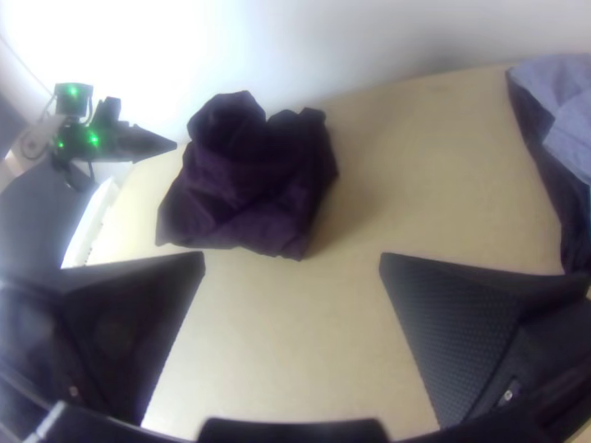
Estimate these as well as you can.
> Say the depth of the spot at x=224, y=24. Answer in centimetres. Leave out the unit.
45.9
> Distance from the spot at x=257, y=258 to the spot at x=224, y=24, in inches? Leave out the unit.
18.4
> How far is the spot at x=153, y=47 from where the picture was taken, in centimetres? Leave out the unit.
53.0
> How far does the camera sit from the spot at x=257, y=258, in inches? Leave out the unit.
14.5
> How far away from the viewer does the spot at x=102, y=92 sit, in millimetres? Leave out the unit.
698
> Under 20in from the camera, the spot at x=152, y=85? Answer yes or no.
no
